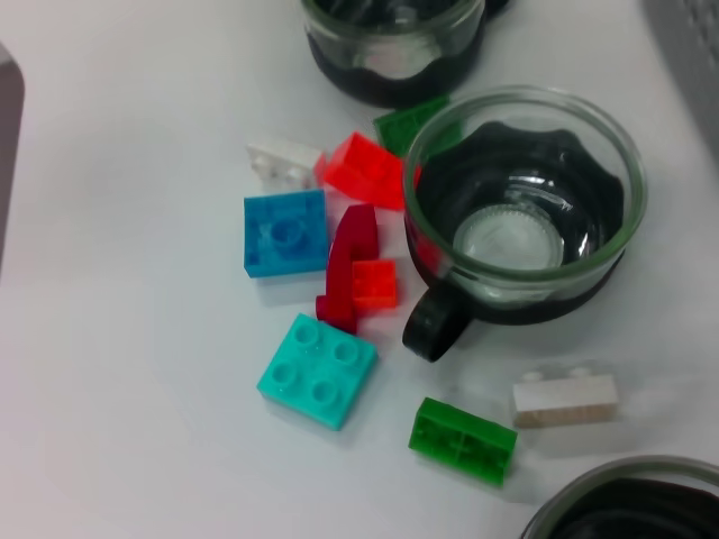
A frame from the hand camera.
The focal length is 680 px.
What's the depth to the small orange-red block seen at x=374, y=284? In centimetres, please. A rough figure will do. Answer in a sentence.
From the viewpoint of this photo, the small orange-red block seen at x=374, y=284 is 25 centimetres away.
Next: the surface at x=444, y=472 or the surface at x=149, y=101, which is closer to the camera? Answer in a sentence.
Comparing the surface at x=444, y=472 and the surface at x=149, y=101, the smaller distance from the camera belongs to the surface at x=444, y=472.
Find the depth of the surface at x=625, y=438. In centimetres, please. A rough figure will do. Answer in a sentence.
The distance between the lens and the surface at x=625, y=438 is 22 centimetres.
checking depth order, the surface at x=534, y=359 or the surface at x=299, y=16 nearer the camera? Answer in a sentence.
The nearer to the camera, of the surface at x=534, y=359 and the surface at x=299, y=16, is the surface at x=534, y=359.
the depth at the surface at x=652, y=53? In centimetres, please. A rough figure will do. Answer in a sentence.
The distance between the lens and the surface at x=652, y=53 is 29 centimetres.
Estimate how far from the lens the surface at x=556, y=80 is. In centimetres, please. A rough figure will do. Answer in a sentence.
The scene depth at the surface at x=556, y=80 is 29 centimetres.
